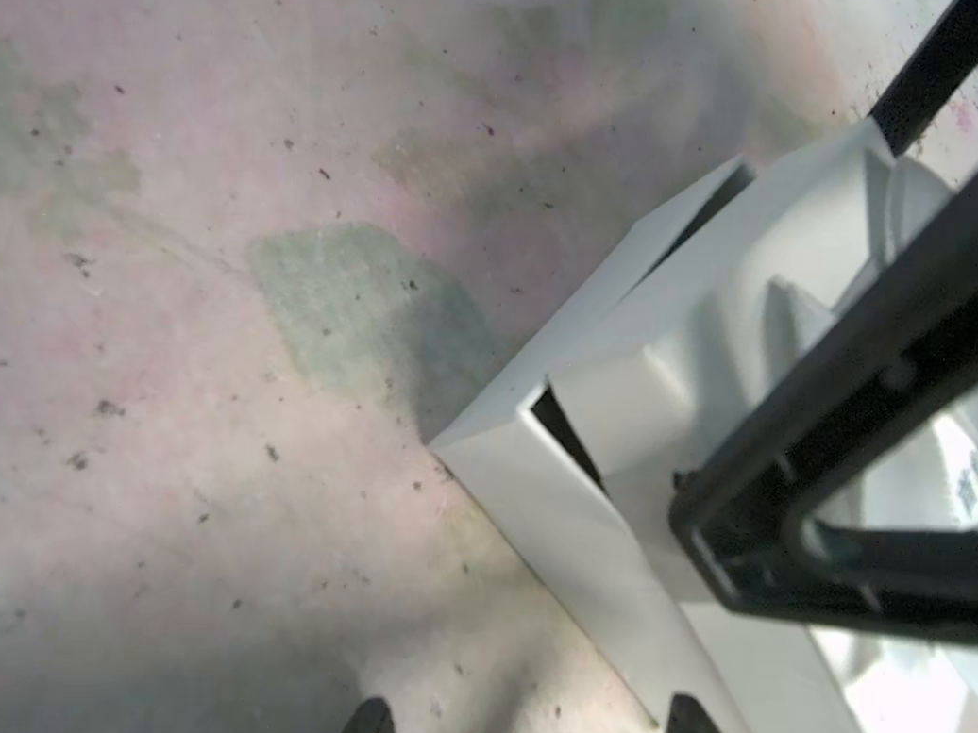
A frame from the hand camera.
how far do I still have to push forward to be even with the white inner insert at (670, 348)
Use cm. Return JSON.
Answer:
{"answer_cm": 1.1}
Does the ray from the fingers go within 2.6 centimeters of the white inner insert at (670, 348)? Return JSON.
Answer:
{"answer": false}
